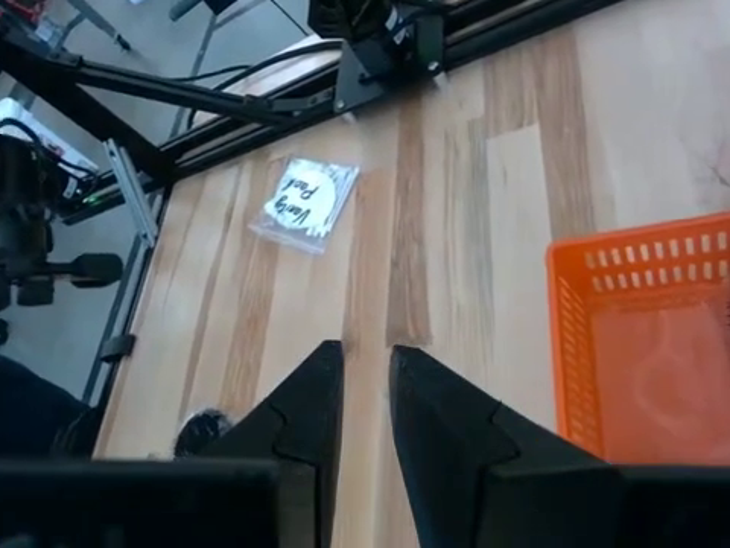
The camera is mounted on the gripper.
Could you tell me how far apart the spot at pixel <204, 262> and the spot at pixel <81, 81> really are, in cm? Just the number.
25.0
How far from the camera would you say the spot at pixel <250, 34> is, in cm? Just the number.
256.0
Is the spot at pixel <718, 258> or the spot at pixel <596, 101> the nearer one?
spot at pixel <718, 258>
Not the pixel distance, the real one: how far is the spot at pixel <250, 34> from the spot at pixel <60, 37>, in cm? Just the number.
200.1
